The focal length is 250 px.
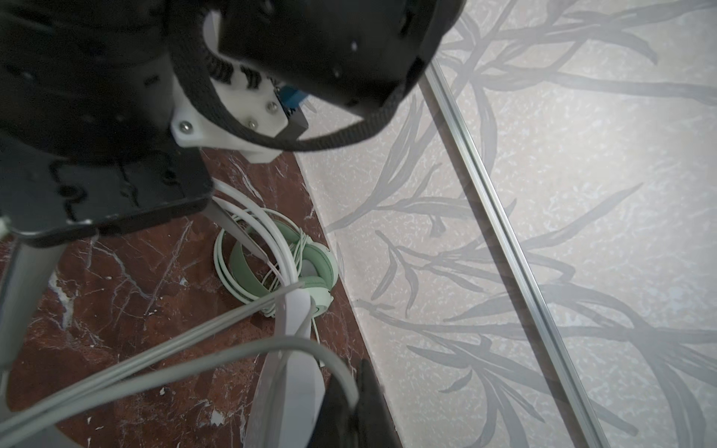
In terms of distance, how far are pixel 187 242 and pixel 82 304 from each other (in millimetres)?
130

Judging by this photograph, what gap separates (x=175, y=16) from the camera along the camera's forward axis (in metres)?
0.074

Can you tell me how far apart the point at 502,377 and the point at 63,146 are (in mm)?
703

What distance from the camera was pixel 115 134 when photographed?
0.308ft

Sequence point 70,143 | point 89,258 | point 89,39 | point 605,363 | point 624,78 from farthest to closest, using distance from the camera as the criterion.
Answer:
point 605,363 → point 624,78 → point 89,258 → point 70,143 → point 89,39

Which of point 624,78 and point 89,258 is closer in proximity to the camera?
point 89,258

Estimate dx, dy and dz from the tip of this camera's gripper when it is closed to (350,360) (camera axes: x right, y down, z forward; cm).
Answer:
(0.5, 23.7, 48.0)

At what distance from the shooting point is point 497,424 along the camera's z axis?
549mm

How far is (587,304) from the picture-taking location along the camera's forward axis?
46.0 centimetres

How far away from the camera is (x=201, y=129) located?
4.78 inches

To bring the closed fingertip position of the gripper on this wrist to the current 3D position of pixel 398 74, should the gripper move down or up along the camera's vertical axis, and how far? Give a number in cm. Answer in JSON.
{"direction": "up", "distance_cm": 9.6}

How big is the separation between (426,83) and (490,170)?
22.6 centimetres

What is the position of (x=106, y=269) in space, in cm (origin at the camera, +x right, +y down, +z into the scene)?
(-28.3, 4.8, 29.4)

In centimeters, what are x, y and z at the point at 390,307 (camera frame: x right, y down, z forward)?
(10.5, 19.5, 64.5)

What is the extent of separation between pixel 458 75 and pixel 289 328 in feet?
1.881

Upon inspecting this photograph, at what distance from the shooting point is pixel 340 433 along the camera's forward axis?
6.1 centimetres

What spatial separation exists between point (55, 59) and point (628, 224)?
2.155ft

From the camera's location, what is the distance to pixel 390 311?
2.118 feet

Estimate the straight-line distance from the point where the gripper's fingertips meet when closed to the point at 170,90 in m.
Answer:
0.122

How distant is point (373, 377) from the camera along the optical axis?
8.0 centimetres

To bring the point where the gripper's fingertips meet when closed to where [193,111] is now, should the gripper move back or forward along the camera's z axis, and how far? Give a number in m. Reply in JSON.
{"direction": "forward", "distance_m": 0.024}

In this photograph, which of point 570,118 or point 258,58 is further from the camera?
point 570,118

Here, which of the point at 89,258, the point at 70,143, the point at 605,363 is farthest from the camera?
the point at 605,363

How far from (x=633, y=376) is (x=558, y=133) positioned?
417mm

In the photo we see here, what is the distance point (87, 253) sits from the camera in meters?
0.286

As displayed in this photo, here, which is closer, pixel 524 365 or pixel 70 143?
pixel 70 143

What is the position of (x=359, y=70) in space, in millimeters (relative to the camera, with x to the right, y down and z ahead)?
(3, -45, 78)
